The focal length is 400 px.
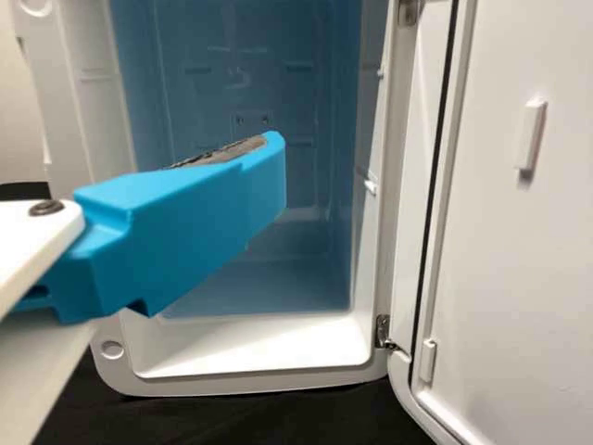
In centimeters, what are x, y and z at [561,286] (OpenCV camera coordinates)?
(13.6, 3.2, 20.7)

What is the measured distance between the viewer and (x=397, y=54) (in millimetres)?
273

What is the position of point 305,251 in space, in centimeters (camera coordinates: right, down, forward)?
(1.7, 3.9, 54.5)

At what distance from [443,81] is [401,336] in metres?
0.19

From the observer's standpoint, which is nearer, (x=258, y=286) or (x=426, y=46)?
(x=426, y=46)

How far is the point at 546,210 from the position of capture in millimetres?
207

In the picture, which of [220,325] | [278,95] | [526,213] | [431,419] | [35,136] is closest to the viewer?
[526,213]

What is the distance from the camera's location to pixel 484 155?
23.4 cm

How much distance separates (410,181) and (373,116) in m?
0.06

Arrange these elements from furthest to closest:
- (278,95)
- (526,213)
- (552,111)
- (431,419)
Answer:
(278,95) → (431,419) → (526,213) → (552,111)

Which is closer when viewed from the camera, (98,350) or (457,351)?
(457,351)

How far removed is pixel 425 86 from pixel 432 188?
65 millimetres

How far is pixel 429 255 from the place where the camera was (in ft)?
0.92

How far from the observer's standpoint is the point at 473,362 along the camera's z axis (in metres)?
0.27

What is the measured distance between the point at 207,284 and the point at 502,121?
36.9 centimetres

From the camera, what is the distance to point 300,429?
0.34 meters

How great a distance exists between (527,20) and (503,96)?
3.7 cm

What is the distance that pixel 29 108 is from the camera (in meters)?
1.02

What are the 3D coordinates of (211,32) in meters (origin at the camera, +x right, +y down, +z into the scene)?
(-0.088, -0.208, 0.444)

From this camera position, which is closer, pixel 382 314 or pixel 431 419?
pixel 431 419

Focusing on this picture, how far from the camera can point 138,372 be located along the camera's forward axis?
354 mm

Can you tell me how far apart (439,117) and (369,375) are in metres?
0.23

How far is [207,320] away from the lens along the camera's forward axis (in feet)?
1.40
